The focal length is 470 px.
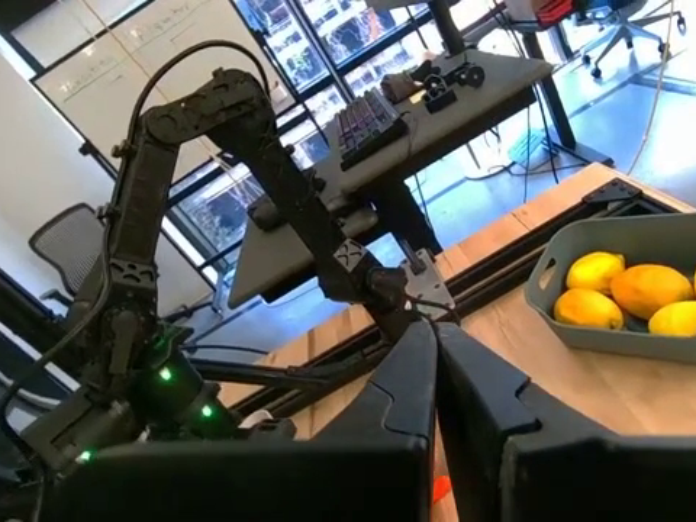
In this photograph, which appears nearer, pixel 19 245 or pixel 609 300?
pixel 609 300

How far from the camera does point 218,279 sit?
3.58m

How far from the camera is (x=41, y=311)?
23.53 inches

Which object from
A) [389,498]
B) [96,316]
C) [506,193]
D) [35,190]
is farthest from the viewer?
[35,190]

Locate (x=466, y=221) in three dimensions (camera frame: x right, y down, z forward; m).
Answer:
(0.654, -0.220, 2.535)

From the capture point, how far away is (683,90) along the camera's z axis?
2.41 metres

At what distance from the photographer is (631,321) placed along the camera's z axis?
18.03 inches

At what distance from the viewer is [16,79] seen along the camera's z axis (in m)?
2.96

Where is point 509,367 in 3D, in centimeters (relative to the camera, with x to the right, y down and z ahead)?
(2.8, 1.8, 7.8)

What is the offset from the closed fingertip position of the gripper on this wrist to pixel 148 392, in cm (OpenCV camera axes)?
(-19.9, 9.9, 33.0)

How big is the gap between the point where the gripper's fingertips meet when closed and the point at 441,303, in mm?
554

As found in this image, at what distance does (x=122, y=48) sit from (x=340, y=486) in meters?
3.41

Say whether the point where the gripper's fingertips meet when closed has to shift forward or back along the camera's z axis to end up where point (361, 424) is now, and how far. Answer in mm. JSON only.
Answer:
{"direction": "back", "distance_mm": 47}

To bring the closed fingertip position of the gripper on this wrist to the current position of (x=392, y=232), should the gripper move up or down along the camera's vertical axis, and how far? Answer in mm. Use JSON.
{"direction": "up", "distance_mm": 75}

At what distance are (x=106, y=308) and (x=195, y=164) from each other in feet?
9.95

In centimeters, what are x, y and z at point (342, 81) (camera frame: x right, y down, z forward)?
(-2.7, -123.6, 325.4)

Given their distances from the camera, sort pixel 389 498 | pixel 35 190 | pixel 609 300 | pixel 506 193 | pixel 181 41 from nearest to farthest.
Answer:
pixel 389 498 < pixel 609 300 < pixel 506 193 < pixel 181 41 < pixel 35 190

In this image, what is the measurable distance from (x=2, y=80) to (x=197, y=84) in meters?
1.09

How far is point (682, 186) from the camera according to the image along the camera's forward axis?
1849 millimetres

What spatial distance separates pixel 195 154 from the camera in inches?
127.59

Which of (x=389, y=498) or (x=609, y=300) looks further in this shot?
(x=609, y=300)

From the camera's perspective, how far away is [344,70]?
128.61 inches

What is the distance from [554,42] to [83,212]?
3453mm

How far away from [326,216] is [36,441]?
352 mm

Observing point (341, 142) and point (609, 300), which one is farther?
point (341, 142)

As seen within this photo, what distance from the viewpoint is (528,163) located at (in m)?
2.62

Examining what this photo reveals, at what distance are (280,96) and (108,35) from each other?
1.02 meters
